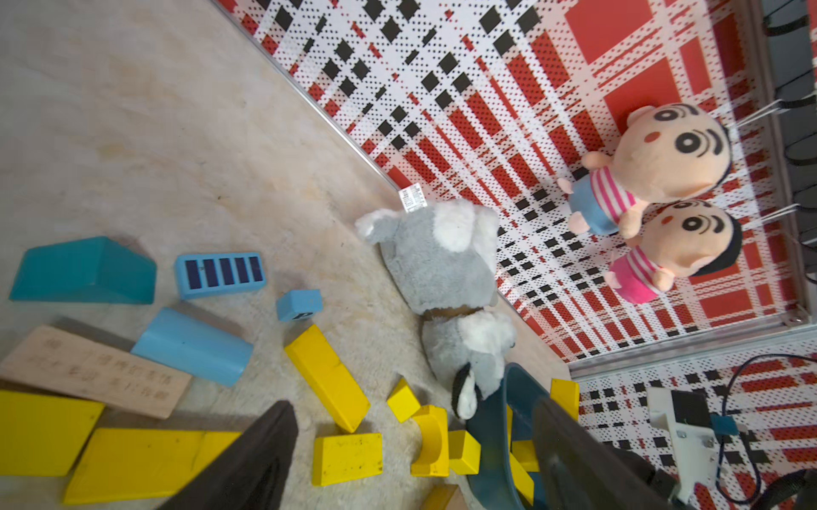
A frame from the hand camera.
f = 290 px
Question: Is the pale bare-wood plank left or right of the gripper, and by how much? Roughly is fine. Answer in a sentence.
Answer: Centering the tool tip on the pale bare-wood plank calls for a sideways translation of 173 millimeters to the left.

Question: how far in front of the tool tip is the pale bare-wood plank, along the approach
Roughly is fine. Answer in a sentence.
Answer: Measured along the approach axis, the fingertips are short of the pale bare-wood plank by 50 millimeters.

